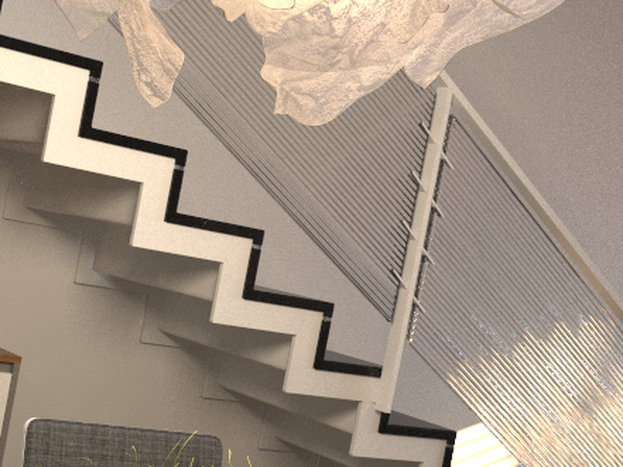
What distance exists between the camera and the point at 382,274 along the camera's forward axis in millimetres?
3722

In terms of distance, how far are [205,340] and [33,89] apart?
1.28 m

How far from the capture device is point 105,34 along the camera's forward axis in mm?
4154

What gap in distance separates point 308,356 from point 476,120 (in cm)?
89

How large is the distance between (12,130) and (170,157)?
474 millimetres

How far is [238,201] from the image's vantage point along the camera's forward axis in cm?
453

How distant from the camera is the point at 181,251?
3.37 metres

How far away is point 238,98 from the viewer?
3366 millimetres

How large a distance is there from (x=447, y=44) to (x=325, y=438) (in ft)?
9.93

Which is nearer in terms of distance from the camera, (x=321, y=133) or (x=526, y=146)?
(x=321, y=133)

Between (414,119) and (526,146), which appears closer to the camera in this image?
(414,119)

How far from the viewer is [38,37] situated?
4.02 meters

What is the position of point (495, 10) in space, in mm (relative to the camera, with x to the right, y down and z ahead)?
(225, -274, 1576)

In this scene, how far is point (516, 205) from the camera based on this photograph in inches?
158

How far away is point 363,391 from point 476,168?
0.77 m

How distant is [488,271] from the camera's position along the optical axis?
398 cm

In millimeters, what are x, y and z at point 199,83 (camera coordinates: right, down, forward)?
(-295, -393, 3292)

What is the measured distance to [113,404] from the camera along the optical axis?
4.30 metres

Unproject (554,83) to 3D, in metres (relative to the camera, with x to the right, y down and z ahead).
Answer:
(1.02, -0.63, 5.42)

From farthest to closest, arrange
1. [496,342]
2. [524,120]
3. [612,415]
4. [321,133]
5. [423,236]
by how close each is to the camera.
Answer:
[524,120]
[612,415]
[496,342]
[423,236]
[321,133]

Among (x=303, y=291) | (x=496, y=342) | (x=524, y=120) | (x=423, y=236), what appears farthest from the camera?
(x=524, y=120)

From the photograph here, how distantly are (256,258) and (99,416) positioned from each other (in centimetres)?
112

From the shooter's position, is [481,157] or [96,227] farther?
[96,227]
